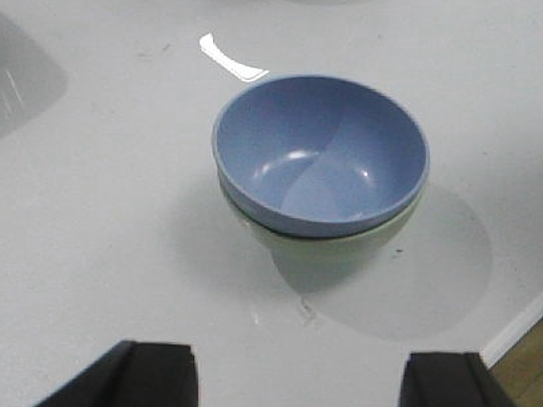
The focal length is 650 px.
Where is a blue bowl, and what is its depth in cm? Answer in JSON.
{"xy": [320, 157], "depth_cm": 45.8}
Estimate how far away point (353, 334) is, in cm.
39.7
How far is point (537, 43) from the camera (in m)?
0.56
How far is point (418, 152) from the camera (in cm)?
40.8
